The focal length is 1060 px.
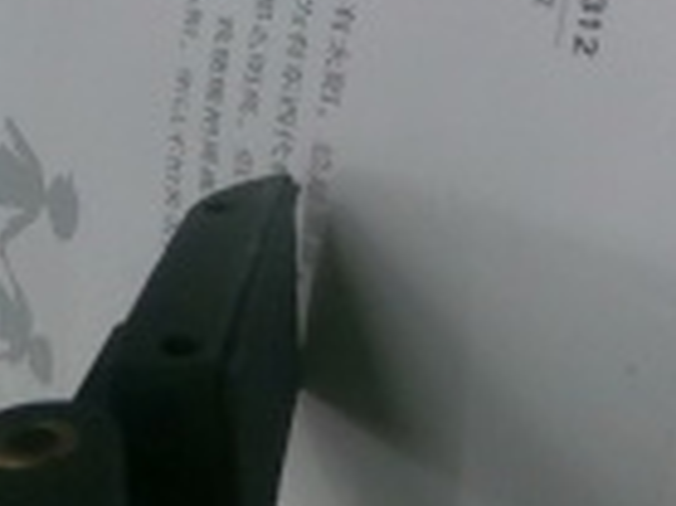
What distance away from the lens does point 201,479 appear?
7.6cm

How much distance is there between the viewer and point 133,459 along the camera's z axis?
7.6cm

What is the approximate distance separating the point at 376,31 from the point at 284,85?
0.017 metres

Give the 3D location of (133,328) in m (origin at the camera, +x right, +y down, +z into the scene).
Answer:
(-0.015, 0.005, 0.080)

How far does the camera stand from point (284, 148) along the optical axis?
118 millimetres

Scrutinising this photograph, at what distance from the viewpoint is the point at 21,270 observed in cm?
17.5

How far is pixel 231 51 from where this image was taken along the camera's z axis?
0.127 meters

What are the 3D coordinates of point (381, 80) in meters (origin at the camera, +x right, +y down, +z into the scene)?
(0.004, -0.017, 0.103)

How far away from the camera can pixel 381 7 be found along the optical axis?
0.103 m

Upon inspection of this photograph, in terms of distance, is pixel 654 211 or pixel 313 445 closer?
pixel 654 211

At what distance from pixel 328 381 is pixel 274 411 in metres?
0.020

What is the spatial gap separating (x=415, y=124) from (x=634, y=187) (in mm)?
23

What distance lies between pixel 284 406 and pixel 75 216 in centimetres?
7.9

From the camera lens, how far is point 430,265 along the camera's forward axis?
9.8 centimetres

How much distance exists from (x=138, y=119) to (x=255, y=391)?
0.242 feet

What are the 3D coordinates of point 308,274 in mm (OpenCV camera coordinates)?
(-3, 2, 113)

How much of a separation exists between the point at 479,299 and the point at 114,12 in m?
0.085

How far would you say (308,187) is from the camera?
0.113 meters

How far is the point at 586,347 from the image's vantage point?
8.7 cm
